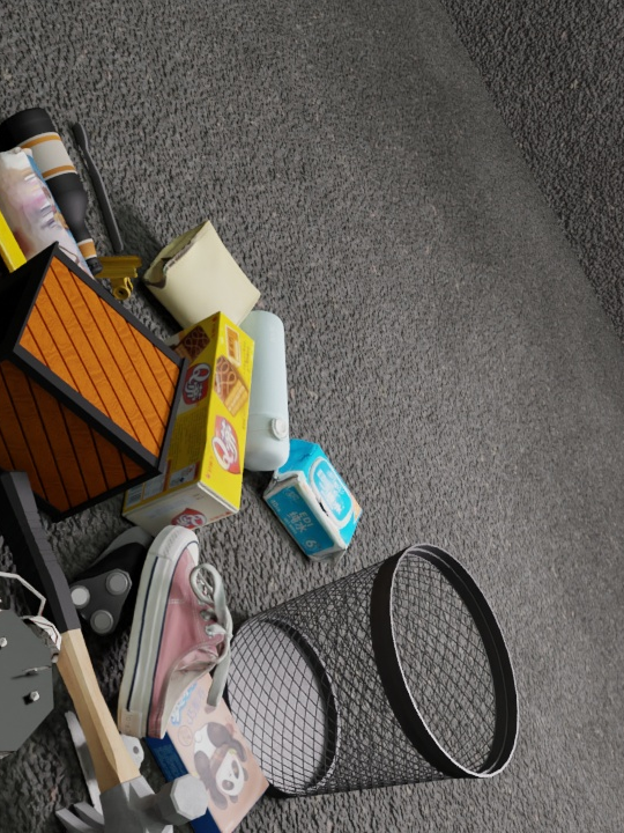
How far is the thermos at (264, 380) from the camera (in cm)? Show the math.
Opposite edges: (264, 310), (267, 471)
True size across the line of sight ~ 19.2 cm
Apparent size = sqrt((267 - 264)**2 + (471 - 310)**2) = 161 px
Focal length ~ 1060 px
Depth = focal length * true size / apparent size = 1060 * 19.2 / 161 = 126.4 cm
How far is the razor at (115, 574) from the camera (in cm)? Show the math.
Opposite edges: (145, 531), (83, 624)
True size across the line of sight ~ 10.4 cm
Apparent size = sqrt((145 - 83)**2 + (624 - 531)**2) = 112 px
Depth = focal length * true size / apparent size = 1060 * 10.4 / 112 = 98.4 cm
